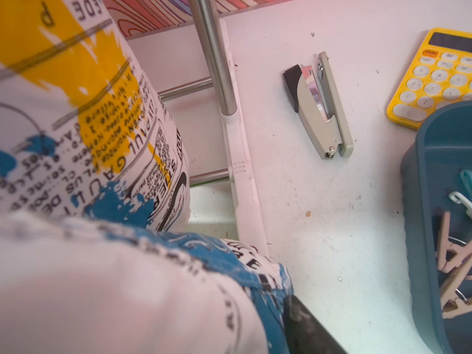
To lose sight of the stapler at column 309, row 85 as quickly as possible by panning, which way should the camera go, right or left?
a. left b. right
a. left
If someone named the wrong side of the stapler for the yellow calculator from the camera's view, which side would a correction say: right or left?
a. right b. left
a. right
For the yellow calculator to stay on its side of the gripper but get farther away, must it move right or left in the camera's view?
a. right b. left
a. right
